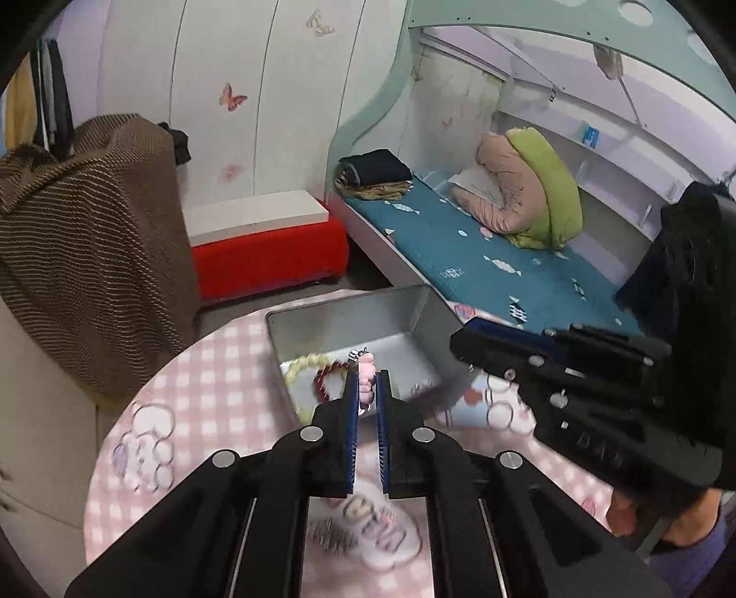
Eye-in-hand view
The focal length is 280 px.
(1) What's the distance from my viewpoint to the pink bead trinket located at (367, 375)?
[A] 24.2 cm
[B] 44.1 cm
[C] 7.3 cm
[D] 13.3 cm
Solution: D
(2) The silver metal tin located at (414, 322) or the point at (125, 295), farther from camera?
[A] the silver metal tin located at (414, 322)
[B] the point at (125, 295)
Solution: B
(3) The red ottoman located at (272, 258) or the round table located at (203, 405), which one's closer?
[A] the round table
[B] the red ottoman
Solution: A
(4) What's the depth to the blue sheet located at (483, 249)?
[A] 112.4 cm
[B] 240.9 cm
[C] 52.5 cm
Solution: A
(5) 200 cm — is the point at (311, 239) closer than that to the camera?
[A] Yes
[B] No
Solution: A
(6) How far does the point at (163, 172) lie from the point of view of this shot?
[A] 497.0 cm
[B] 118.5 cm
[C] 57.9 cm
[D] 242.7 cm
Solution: C
